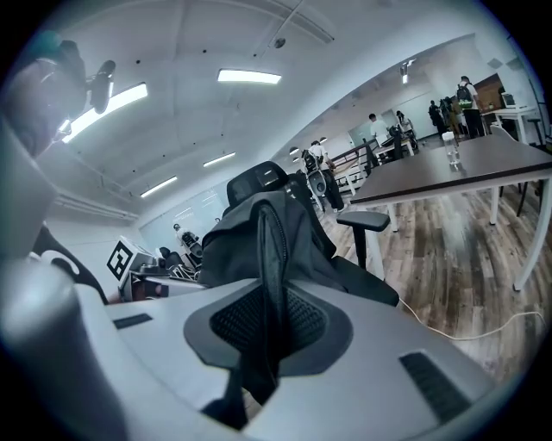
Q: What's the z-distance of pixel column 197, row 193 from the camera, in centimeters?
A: Looks like 448.2 cm.
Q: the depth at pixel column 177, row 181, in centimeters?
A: It's about 402.2 cm away.
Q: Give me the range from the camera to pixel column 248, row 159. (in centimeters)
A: Somewhere near 532.4 cm.
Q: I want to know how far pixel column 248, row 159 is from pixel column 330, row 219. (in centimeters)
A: Looks like 444.1 cm.
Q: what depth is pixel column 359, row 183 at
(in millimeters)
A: Approximately 2897 mm.
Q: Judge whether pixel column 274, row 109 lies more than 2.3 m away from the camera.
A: Yes
